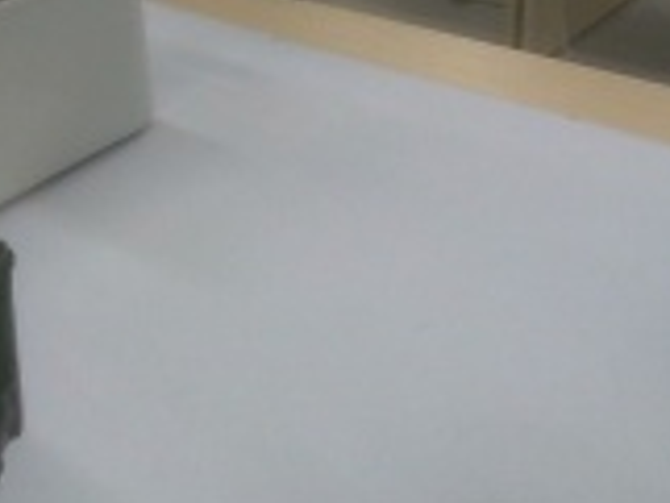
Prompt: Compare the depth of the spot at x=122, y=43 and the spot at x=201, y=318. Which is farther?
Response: Checking the spot at x=122, y=43 against the spot at x=201, y=318, the farther from the camera turns out to be the spot at x=122, y=43.

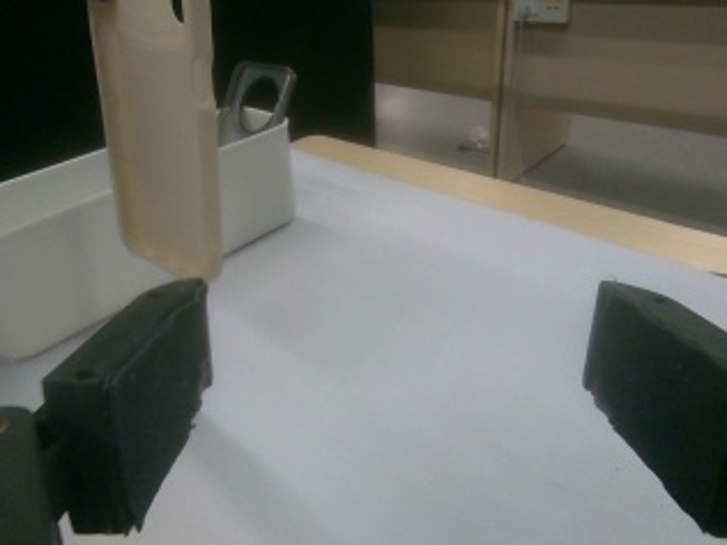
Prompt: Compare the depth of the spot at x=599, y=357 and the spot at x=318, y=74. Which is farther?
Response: Checking the spot at x=599, y=357 against the spot at x=318, y=74, the farther from the camera turns out to be the spot at x=318, y=74.

